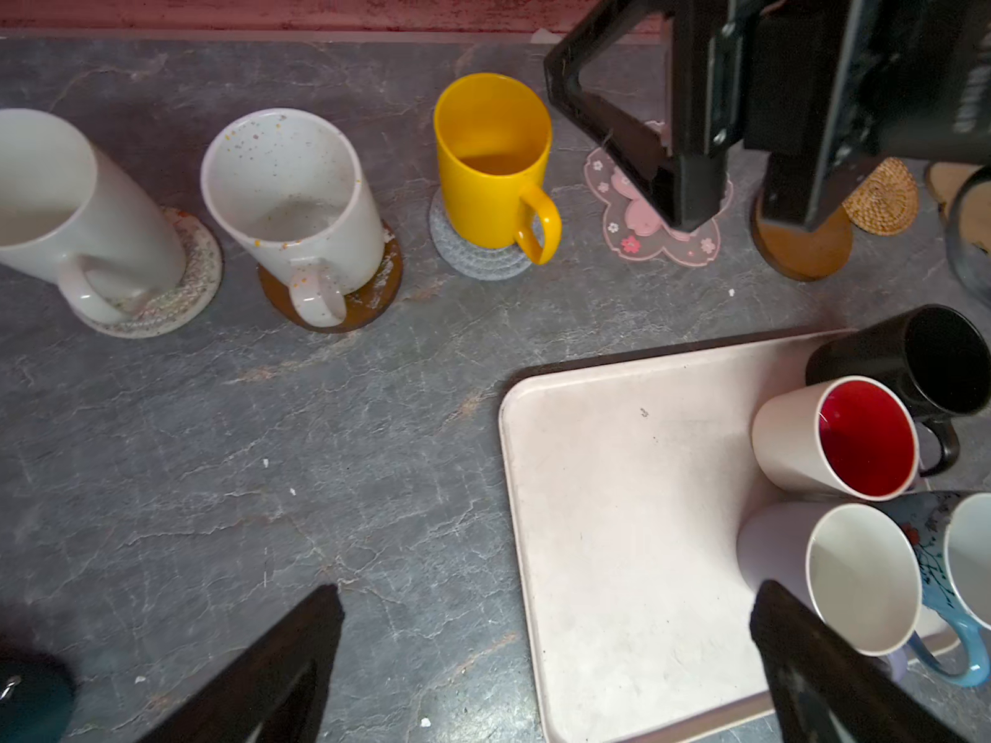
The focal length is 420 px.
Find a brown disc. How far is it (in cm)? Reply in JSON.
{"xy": [805, 256], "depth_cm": 42.1}
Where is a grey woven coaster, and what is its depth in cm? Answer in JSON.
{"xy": [483, 264], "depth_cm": 37.1}
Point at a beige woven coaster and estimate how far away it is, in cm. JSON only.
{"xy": [883, 202], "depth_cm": 46.1}
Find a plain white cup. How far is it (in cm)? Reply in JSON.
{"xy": [285, 187], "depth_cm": 31.3}
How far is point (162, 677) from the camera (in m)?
0.278
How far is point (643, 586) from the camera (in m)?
0.336
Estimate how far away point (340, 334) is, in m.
0.345
